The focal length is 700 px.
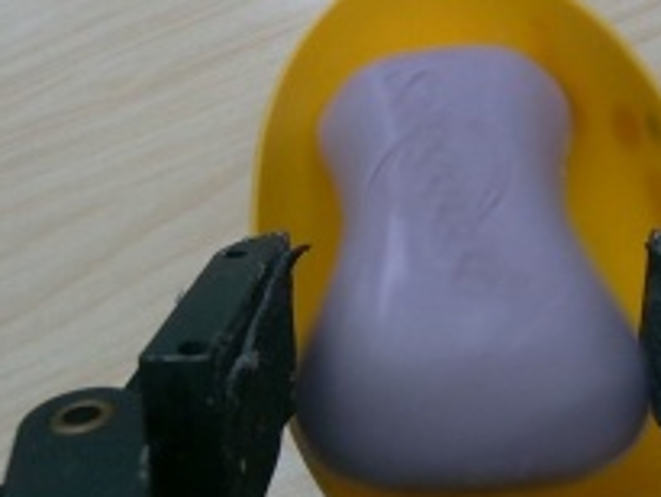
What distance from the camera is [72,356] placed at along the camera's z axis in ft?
0.64

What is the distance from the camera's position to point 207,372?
70 mm

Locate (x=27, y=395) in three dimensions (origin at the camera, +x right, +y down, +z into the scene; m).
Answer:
(-0.079, 0.038, 0.194)

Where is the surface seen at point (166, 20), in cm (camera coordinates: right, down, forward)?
(-5.5, -7.8, 24.5)

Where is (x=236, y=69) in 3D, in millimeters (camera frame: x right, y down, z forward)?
(-29, -56, 224)

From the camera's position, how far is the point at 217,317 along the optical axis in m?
0.08

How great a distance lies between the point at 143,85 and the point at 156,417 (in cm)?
18.1

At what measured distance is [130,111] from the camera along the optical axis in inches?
9.04

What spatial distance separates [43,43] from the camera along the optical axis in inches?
10.16

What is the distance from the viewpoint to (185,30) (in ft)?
0.79

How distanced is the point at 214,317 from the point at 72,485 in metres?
0.02

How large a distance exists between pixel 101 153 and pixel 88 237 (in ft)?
0.10

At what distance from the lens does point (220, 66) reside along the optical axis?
0.23 m

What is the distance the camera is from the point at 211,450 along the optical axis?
0.07 metres

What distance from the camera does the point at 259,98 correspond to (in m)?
0.22

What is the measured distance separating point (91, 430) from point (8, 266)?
6.51 inches
